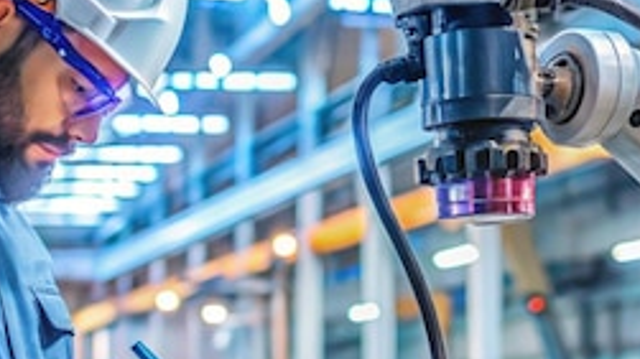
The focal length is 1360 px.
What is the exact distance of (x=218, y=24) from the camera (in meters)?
12.7

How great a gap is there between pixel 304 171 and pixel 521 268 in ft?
8.82

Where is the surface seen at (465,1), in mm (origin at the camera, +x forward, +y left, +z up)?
(1329, -142, 174)

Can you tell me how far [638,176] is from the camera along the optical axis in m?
1.45

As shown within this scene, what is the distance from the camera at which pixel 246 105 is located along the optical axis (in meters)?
12.5

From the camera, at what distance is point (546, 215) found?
14.5 meters

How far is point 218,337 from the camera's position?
17.0 meters

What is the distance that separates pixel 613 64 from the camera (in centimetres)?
136

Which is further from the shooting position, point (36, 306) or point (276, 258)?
point (276, 258)

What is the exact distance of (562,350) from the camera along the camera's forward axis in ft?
41.3

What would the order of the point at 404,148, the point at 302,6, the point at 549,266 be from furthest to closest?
1. the point at 549,266
2. the point at 302,6
3. the point at 404,148

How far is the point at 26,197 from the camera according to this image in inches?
69.2

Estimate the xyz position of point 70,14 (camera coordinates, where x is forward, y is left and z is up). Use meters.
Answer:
(1.60, 0.28, 0.19)

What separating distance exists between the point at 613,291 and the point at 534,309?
3.32 m

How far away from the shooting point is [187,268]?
15.0 m

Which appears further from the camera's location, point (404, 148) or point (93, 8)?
point (404, 148)

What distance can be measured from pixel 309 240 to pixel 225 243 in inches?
139

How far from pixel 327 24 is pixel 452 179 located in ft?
31.9

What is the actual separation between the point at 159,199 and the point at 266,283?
373 centimetres

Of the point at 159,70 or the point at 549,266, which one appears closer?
the point at 159,70

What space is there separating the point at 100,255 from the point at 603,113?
17154 mm

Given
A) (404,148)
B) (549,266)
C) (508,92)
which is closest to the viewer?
(508,92)

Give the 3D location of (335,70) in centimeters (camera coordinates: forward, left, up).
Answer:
(1189, -14, 95)
